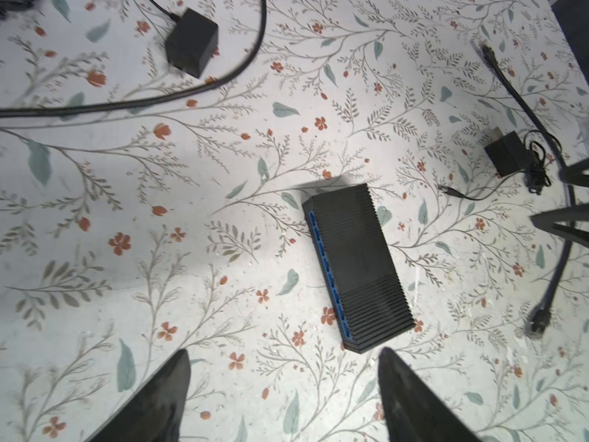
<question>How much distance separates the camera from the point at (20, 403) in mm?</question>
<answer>164</answer>
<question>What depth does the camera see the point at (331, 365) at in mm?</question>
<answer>236</answer>
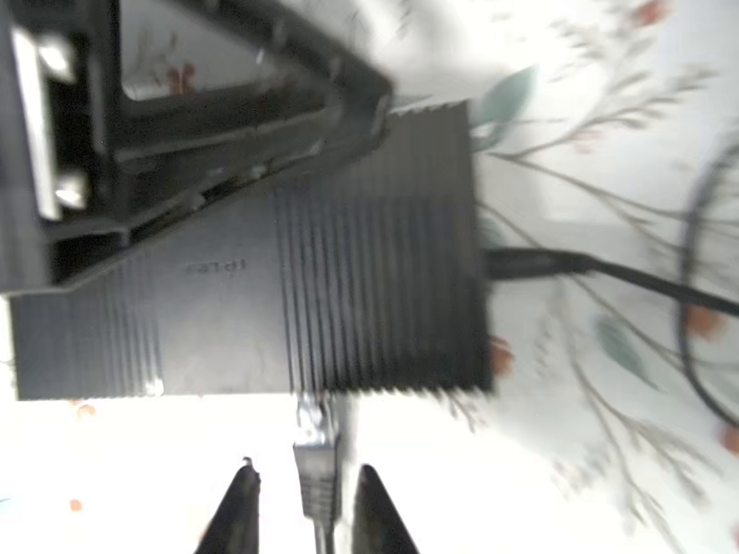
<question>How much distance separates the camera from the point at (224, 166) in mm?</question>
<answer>88</answer>
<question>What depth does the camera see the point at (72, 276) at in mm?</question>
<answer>76</answer>
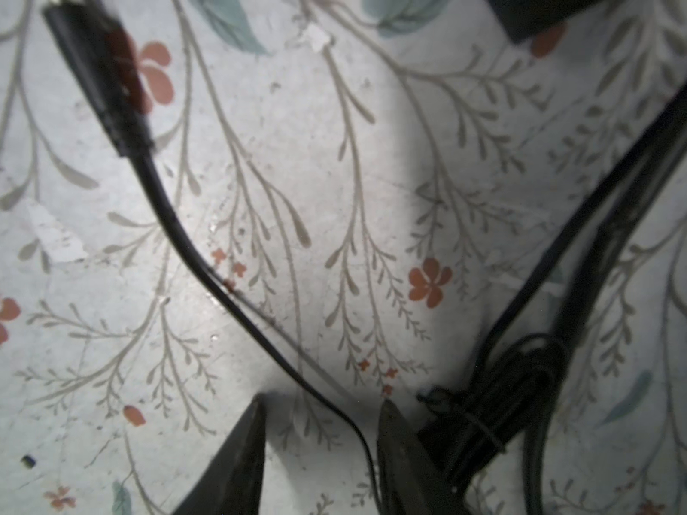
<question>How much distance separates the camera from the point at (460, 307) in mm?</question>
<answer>93</answer>
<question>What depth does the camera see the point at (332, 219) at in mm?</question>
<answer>77</answer>
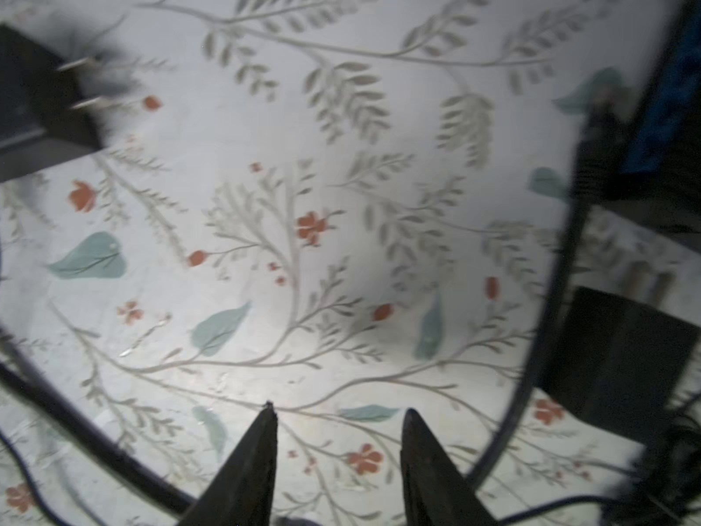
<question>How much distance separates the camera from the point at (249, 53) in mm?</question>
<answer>117</answer>
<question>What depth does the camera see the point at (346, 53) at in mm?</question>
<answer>119</answer>
